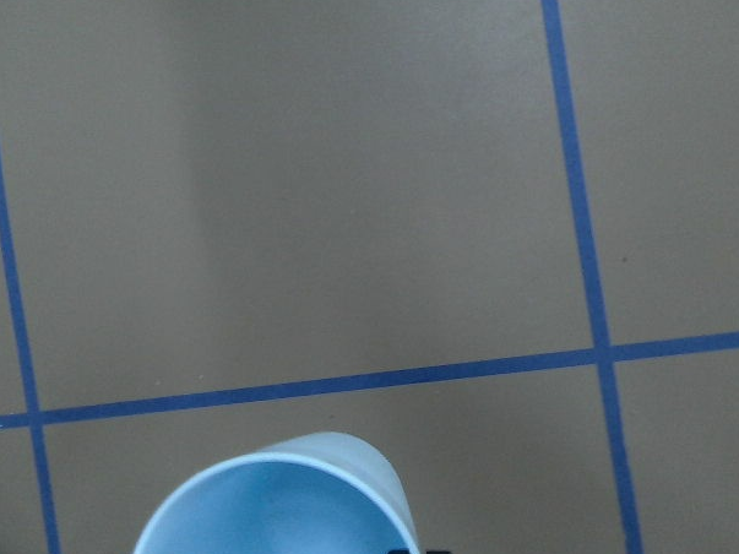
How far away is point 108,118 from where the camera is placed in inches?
15.41

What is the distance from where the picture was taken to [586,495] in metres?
0.348

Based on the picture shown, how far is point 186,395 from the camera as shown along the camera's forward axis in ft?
1.272

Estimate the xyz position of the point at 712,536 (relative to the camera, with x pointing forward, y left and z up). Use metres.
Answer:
(0.338, -0.206, -0.156)

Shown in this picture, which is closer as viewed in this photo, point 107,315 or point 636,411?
point 636,411

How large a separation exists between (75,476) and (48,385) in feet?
0.221

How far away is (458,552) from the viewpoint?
1.187 feet

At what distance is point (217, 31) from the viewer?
0.378 metres

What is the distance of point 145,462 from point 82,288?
130mm

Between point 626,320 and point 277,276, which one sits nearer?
point 626,320

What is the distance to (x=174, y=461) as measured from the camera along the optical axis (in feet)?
1.282

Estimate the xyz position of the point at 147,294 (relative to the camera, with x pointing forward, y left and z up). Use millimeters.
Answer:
(391, 153, -12)

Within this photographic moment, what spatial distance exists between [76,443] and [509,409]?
11.87 inches

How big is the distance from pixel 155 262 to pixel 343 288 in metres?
0.133

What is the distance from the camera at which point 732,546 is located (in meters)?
0.336

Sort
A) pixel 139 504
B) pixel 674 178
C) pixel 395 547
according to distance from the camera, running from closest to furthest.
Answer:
pixel 395 547
pixel 674 178
pixel 139 504

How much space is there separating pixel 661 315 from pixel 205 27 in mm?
346

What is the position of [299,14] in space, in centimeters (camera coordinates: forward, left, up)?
(36.9, 4.6, 17.2)

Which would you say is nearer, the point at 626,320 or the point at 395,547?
the point at 395,547

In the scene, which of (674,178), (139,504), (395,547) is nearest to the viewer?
(395,547)

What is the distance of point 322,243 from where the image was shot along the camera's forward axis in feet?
1.216

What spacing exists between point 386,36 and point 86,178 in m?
0.228

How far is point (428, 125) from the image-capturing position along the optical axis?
358 millimetres
